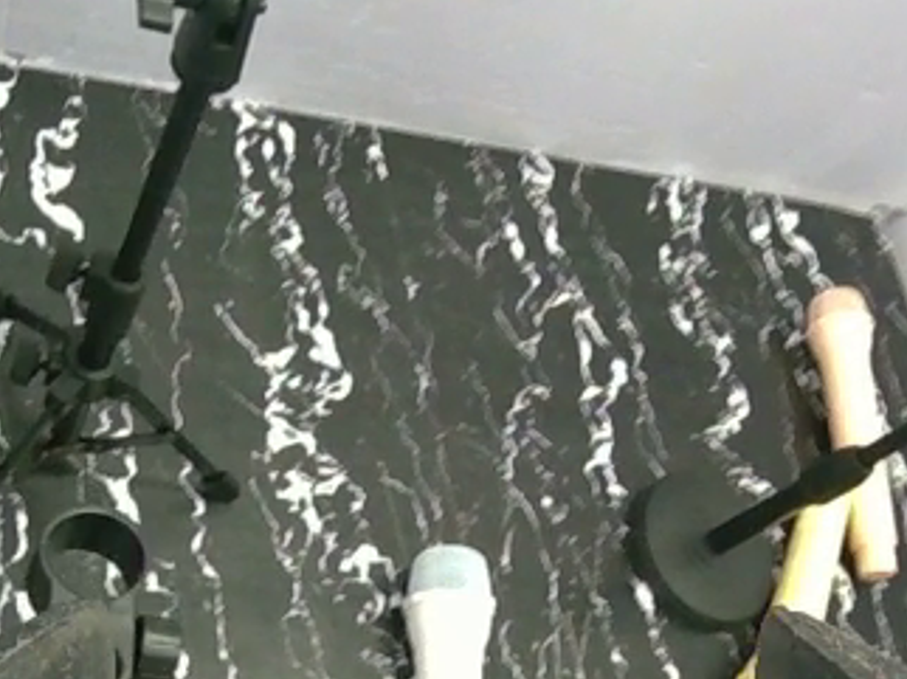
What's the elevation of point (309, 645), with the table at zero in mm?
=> 0 millimetres
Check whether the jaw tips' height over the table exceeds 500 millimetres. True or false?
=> False
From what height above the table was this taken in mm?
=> 531 millimetres
